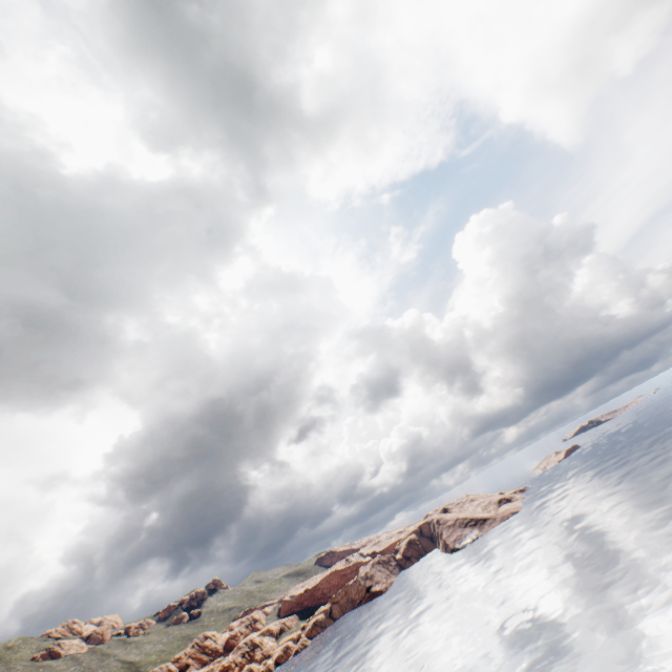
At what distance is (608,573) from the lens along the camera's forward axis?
4781 centimetres

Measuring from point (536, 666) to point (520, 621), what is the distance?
39.7 ft

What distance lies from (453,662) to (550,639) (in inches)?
609

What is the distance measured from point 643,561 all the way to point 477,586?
117 feet

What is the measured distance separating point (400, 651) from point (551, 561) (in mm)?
32426

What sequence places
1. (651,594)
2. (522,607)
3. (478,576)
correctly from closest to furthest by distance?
(651,594), (522,607), (478,576)

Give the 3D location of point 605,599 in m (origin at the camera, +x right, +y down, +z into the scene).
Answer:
(34.19, 33.39, 42.66)

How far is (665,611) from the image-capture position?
115 feet

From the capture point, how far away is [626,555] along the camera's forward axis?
49.7 m

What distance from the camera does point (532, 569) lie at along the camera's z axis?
208 feet

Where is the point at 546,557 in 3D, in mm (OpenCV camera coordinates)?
(41001, 43046, 65438)

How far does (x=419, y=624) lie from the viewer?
226ft

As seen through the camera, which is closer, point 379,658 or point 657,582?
point 657,582

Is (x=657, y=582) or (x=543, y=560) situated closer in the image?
(x=657, y=582)

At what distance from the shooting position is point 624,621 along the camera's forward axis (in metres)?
37.1

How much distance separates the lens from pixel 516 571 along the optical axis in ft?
220

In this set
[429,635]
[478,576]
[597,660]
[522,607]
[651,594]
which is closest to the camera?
[597,660]

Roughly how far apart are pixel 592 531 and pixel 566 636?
108ft

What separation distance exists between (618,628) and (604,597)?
7678mm

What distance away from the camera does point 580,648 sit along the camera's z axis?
121ft

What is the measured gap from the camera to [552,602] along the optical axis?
48.8 metres

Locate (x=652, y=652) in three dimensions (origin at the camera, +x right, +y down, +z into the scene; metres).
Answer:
(29.38, 29.38, 31.19)
